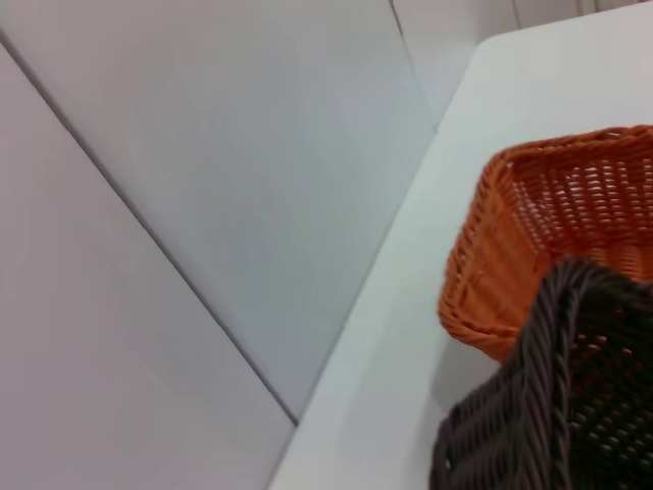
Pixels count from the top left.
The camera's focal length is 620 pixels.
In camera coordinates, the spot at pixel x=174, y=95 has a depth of 17.1 in.
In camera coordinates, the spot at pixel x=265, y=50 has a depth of 20.5 in.
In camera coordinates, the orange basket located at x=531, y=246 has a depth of 22.4 in.
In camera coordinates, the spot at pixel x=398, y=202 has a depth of 28.3 in.
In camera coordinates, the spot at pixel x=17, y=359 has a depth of 13.4 in.
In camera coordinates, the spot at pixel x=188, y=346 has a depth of 17.4 in.
